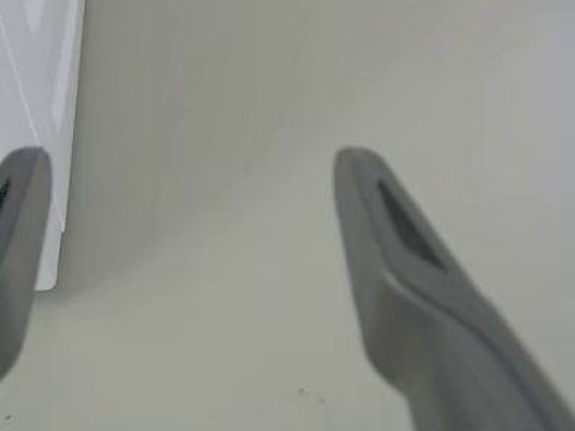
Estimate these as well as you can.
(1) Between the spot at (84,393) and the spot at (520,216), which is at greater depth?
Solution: spot at (520,216)
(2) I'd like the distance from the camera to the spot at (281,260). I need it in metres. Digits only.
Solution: 0.541
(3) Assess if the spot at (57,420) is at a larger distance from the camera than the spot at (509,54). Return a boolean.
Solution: False
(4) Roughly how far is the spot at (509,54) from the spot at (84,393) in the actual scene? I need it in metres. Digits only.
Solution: 0.460
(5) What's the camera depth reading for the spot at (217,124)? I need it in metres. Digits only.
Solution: 0.596
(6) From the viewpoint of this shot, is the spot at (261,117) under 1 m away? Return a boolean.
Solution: True
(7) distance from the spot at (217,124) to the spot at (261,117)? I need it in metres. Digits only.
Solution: 0.038
